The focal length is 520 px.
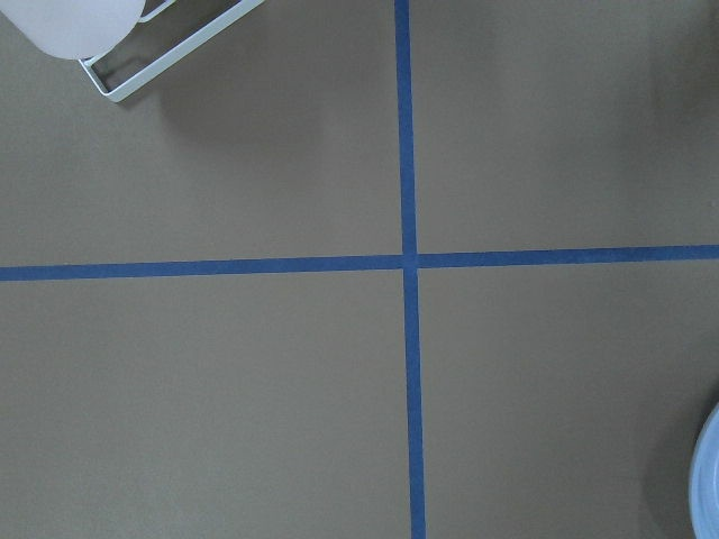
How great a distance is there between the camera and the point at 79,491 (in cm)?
37.2

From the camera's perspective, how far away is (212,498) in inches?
14.50

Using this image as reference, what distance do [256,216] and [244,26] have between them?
0.438 ft

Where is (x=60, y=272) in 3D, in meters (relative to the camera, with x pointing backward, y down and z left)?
(-0.372, 0.000, 0.214)

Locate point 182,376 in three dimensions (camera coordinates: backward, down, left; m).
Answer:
(-0.369, 0.074, 0.125)

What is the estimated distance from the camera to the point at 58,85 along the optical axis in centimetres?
37.2

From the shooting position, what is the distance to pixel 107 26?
0.272 m

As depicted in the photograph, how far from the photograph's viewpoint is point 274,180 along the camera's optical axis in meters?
0.365

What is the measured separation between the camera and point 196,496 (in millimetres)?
369

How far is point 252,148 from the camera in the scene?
0.366m

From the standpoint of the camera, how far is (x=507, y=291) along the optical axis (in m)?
0.359

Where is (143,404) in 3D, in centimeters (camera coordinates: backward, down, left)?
(-37.0, 9.4, 15.4)

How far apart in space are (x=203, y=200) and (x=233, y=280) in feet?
0.196

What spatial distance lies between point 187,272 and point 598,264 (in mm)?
285

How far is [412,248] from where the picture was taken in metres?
0.362

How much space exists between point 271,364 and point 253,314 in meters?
0.037

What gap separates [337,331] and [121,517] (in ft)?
0.668

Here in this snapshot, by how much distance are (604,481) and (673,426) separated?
0.060m
